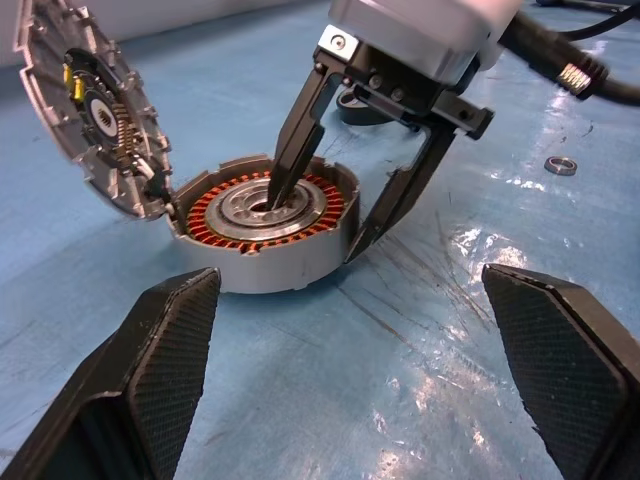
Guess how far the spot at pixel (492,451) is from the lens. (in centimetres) approx. 12.9 centimetres
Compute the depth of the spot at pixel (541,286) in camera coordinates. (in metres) approx. 0.080 metres
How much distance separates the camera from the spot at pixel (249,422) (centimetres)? approx. 13.8 centimetres
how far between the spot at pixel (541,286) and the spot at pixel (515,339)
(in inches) approx. 0.6 inches
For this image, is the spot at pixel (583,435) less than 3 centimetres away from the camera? no
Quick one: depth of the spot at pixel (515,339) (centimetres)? approx. 9.0 centimetres
